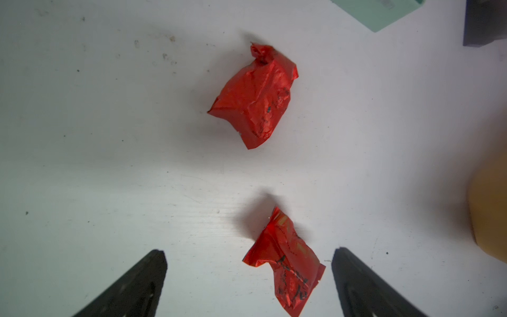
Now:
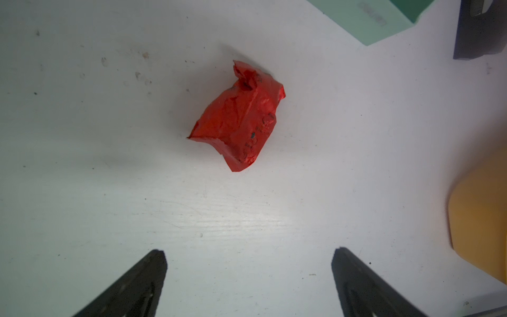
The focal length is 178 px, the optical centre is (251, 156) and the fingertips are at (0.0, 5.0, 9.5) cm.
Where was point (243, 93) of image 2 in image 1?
[260, 67]
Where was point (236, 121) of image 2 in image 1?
[253, 93]
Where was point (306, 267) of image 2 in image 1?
[321, 252]
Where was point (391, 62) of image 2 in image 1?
[399, 47]
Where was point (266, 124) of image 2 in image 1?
[281, 99]
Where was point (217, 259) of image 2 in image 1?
[233, 237]
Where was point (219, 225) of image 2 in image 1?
[235, 202]
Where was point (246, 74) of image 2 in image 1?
[263, 51]
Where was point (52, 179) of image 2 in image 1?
[87, 149]
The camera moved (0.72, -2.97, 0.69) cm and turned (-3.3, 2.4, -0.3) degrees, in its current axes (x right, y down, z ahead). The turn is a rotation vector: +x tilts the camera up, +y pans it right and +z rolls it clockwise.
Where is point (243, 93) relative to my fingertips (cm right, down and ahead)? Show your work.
Same point in image 1: (260, 67)
Lens distortion: small
Without the rotation = (260, 67) rotated by (3.3, -2.4, 0.3) degrees = (253, 54)
Shift in y = 54 − 93 = -39 px
Pixels from centre = 54 − 156 = -102 px
Depth = (focal length × move down − pixels from centre × move ahead) / shift = (178 × (-2.97) − (-102) × 0.69) / (-39) = (-528.66 − (-70.38)) / (-39) = -458.28 / (-39) = 11.8 cm
Right of the camera ≈ -0.5 cm
Down from the camera ≈ -3.9 cm
From the fingertips = (right, down, depth) − fingertips = (-0.5, -3.9, 11.8) − (0.0, 5.0, 9.5) = (-0.5, -8.9, 2.3) cm
Between the fingers? no
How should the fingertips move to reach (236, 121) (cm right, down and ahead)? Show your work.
Same point in image 1: (253, 93)
Lens distortion: small
Without the rotation = (253, 93) rotated by (3.3, -2.4, 0.3) degrees = (246, 81)
Shift in y = 81 − 121 = -40 px
Pixels from centre = 81 − 156 = -75 px
Depth = (focal length × move down − pixels from centre × move ahead) / shift = (178 × (-2.97) − (-75) × 0.69) / (-40) = (-528.66 − (-51.75)) / (-40) = -476.91 / (-40) = 11.9 cm
Right of the camera = (x − centre x) × depth / focal length = (236 − 251) × 11.9 / 178 = -1.0 cm
Down from the camera = (y − centre y) × depth / focal length = (121 − 156) × 11.9 / 178 = -2.3 cm
From the fingertips = (right, down, depth) − fingertips = (-1.0, -2.3, 11.9) − (0.0, 5.0, 9.5) = (-1.0, -7.3, 2.4) cm
Between the fingers? no
